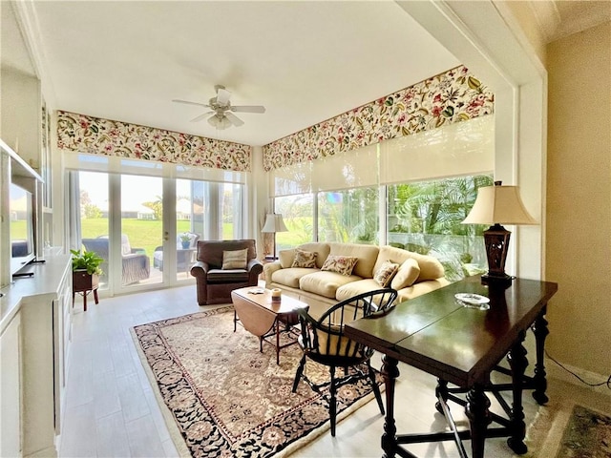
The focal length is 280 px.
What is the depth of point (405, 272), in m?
2.80
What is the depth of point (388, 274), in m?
3.10
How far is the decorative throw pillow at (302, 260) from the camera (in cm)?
423.0
